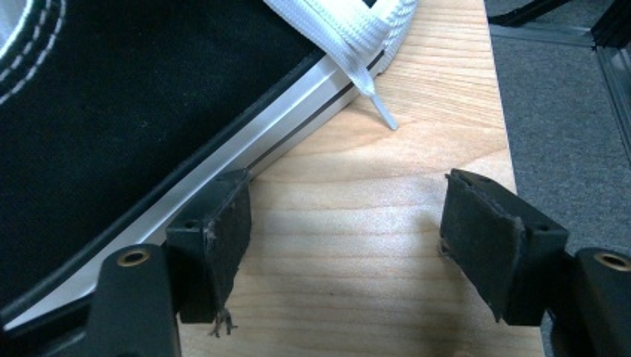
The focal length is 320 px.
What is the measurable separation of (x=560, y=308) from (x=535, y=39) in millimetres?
1297

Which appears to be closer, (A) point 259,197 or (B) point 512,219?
(B) point 512,219

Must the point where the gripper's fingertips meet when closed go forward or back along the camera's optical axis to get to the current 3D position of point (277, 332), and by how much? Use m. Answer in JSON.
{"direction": "back", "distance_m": 0.019}

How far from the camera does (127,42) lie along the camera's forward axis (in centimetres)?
7.0

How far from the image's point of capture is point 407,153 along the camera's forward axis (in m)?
0.12

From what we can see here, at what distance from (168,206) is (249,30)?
0.05 metres

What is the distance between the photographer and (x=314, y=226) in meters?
0.11

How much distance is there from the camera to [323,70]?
105 mm

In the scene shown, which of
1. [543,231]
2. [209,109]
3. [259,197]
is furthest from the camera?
[259,197]

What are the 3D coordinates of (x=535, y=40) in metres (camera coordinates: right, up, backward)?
(0.724, 0.451, -1.055)

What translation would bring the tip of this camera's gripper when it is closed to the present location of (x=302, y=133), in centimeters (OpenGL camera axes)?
(-1.3, 2.3, -0.8)

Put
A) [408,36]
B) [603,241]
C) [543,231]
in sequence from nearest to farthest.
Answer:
1. [543,231]
2. [408,36]
3. [603,241]

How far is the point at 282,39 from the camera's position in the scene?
0.09 metres

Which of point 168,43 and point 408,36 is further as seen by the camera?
point 408,36

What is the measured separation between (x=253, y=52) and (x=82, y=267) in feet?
0.22

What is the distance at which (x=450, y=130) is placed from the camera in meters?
0.13

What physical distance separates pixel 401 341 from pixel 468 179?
0.162 ft

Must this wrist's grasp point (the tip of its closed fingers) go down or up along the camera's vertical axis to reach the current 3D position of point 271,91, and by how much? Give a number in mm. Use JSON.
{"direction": "up", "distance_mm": 33}

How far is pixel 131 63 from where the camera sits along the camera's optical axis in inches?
2.84

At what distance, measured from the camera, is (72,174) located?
0.242 ft

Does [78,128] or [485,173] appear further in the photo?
[485,173]

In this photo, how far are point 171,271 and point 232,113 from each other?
1.81 inches

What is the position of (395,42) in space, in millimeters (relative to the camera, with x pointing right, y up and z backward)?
(33, 55, -131)

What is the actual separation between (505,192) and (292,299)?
0.215ft

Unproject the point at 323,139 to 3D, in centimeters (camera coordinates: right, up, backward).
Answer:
(0.3, 1.5, -12.6)

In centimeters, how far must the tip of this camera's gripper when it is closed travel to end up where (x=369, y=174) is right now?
1.5

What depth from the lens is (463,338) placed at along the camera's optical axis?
9.2 centimetres
